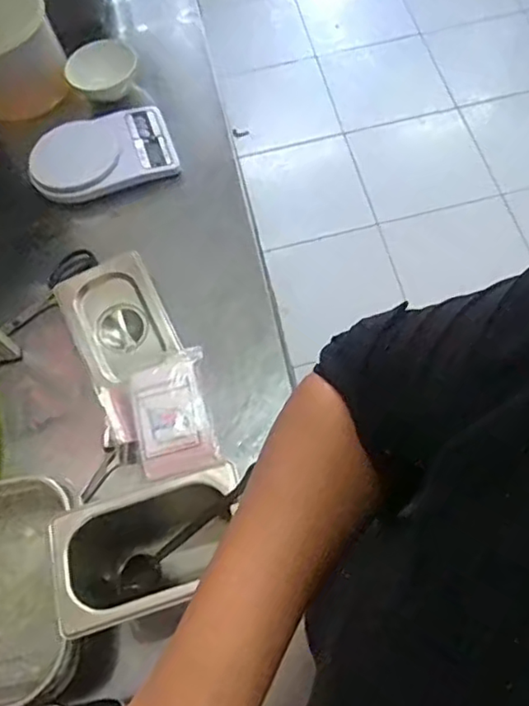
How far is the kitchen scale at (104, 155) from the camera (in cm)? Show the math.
Opposite edges: (28, 178), (170, 135)
Actual span: about 21.2 cm
Span in the image = sqrt((170 - 28)^2 + (178 - 135)^2) = 148 px
Focal length: about 610 px
Depth = focal length * actual span / span in the image = 610 * 21.2 / 148 = 87.4 cm
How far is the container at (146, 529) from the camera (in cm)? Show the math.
Opposite edges: (231, 464), (64, 639)
Actual span: about 23.5 cm
Span in the image = sqrt((231 - 64)^2 + (639 - 464)^2) = 242 px
Depth = focal length * actual span / span in the image = 610 * 23.5 / 242 = 59.2 cm
